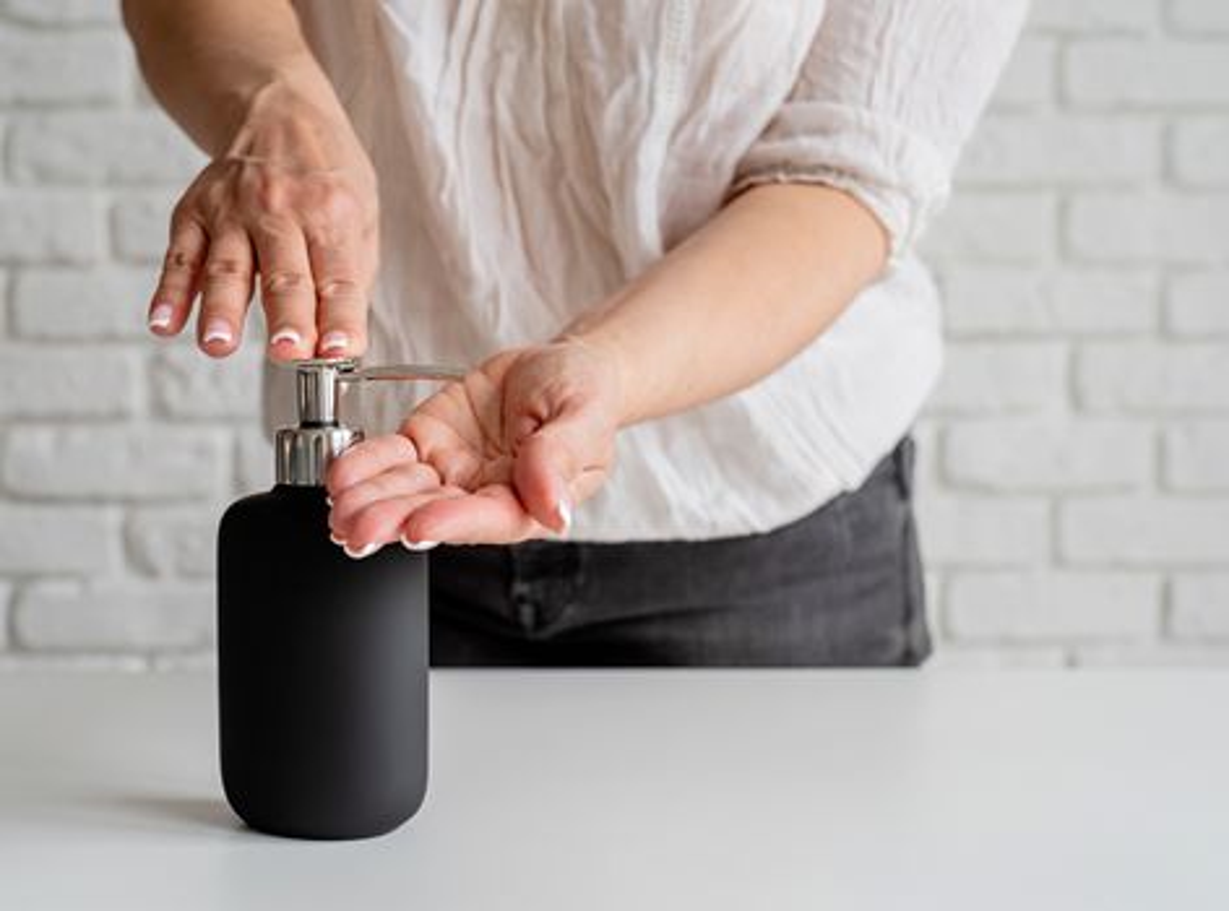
Ranking pixel column 923, row 316 and the black soap dispenser @ column 318, row 641 by depth, the farther comes out as pixel column 923, row 316.
In the depth comparison of pixel column 678, row 290 and pixel column 873, row 360, the closer one is pixel column 678, row 290.
Relative to the camera, pixel column 318, row 610 sits at a depth of 1.0 m.
Between pixel column 923, row 316 and the black soap dispenser @ column 318, row 641, the distance is 0.6 m.
Measured in 3D, the distance from pixel column 318, row 610 to pixel column 873, row 360 is 0.5 m.
